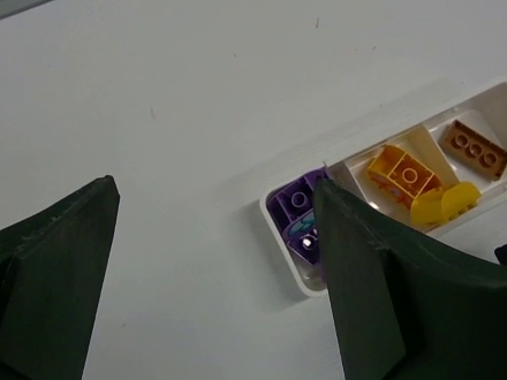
Query: Turn this picture through a full turn: is the yellow lego located at [440, 205] then on the left or right of it?
Result: Right
Query: Printing this photo line by line beginning at the top, would the yellow lego located at [440, 205] start printing later than the brown lego located at [466, 144]?
Result: Yes
Query: Trimming the image upward from its lower edge, which of the yellow lego located at [440, 205] or the brown lego located at [466, 144] is the last to be trimmed off?
Result: The brown lego
